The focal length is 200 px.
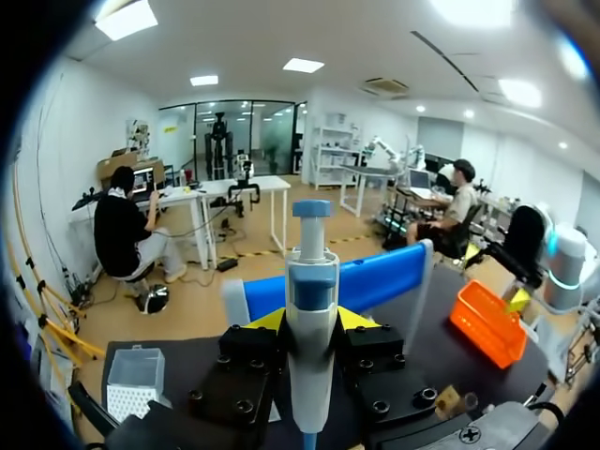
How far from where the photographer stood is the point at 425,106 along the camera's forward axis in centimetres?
343.4

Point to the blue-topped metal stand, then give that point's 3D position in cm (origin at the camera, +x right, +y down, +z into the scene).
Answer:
(375,276), at (8.2, 5.2, 23.4)

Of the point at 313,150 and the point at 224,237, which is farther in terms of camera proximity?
the point at 313,150

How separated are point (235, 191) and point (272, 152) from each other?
176.31 inches

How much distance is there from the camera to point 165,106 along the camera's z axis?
3.45 m

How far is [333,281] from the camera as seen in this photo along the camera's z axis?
0.284 feet

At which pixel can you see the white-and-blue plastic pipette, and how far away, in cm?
(311, 272), 8.5 cm

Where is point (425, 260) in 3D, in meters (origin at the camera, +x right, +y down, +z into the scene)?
(0.183, 0.041, 0.275)

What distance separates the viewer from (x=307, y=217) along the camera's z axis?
0.303 feet

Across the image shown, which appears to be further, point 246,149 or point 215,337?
point 246,149

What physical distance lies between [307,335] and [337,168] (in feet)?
15.67

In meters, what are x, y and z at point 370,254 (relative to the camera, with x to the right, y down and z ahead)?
(0.700, 0.229, 2.185)

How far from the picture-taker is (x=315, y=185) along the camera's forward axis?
14.850ft

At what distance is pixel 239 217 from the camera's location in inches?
111.67

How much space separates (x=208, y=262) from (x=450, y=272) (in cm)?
198.5

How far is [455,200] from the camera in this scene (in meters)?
1.38

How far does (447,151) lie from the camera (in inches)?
165.74

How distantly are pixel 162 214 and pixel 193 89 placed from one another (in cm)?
325.4

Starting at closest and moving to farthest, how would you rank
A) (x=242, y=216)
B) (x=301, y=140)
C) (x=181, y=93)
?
(x=242, y=216) → (x=181, y=93) → (x=301, y=140)
